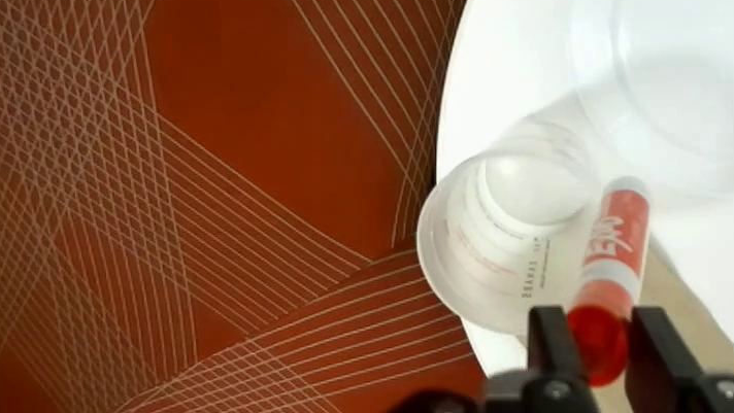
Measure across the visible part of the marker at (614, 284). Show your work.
Actual size ≈ 1.5 cm
Edge pixels: (580, 278), (639, 289)
Apparent size = sqrt((639 - 580)^2 + (289 - 278)^2) = 60 px
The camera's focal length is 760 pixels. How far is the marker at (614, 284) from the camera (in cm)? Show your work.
Distance from the camera = focal length * actual size / apparent size = 760 * 1.5 / 60 = 19.0 cm
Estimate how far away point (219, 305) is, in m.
0.86
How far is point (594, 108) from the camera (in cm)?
42.4
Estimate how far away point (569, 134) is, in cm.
42.4
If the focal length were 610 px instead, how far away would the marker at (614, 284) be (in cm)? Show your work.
Distance from the camera = focal length * actual size / apparent size = 610 * 1.5 / 60 = 15.2 cm
